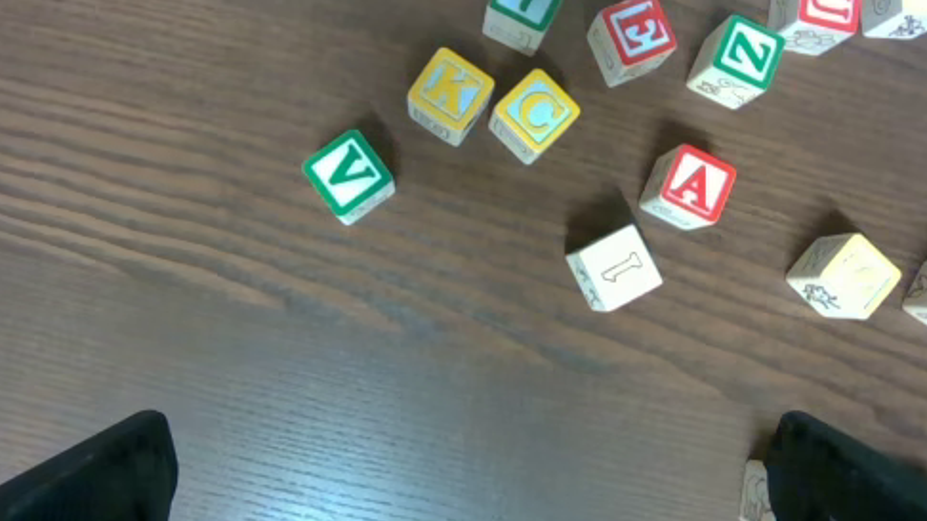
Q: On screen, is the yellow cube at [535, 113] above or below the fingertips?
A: above
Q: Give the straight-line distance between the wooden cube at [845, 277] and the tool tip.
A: about 10.2 in
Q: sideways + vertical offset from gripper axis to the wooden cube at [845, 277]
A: right 6.9 in; down 2.9 in
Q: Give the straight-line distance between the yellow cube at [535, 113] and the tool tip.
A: about 8.3 in
